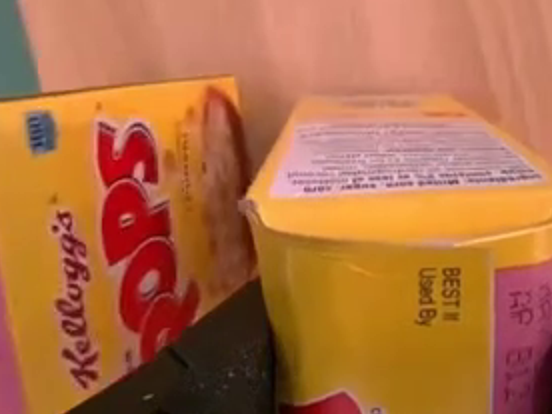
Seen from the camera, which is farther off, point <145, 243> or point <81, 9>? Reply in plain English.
Point <81, 9> is the farther one.
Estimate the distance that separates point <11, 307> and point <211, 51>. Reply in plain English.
123 mm or so.
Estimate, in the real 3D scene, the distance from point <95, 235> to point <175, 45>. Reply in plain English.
About 102 mm.
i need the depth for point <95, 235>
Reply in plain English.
Somewhere near 126 mm.
